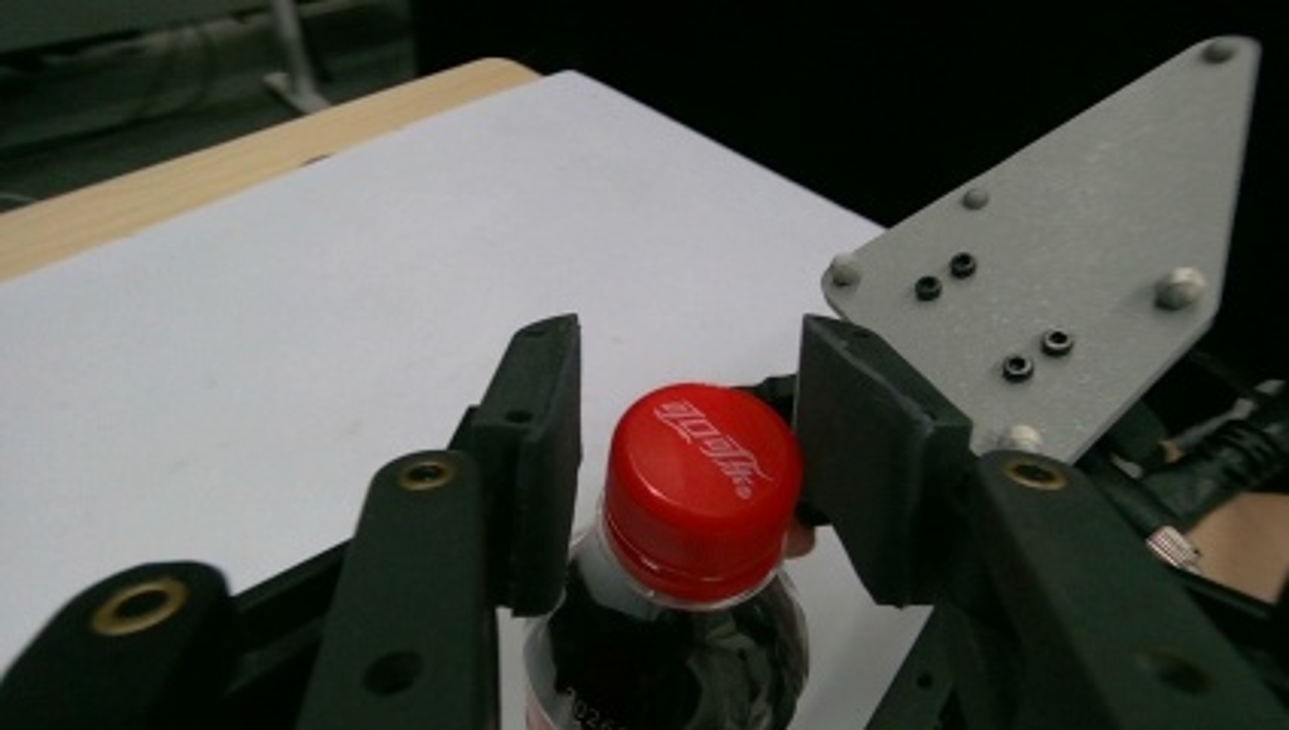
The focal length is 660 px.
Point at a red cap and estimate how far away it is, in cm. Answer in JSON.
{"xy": [703, 457], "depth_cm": 10.4}
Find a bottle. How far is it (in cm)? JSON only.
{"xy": [664, 649], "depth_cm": 11.8}
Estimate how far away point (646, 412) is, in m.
0.11
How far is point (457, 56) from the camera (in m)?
1.35
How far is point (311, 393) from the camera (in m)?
0.34
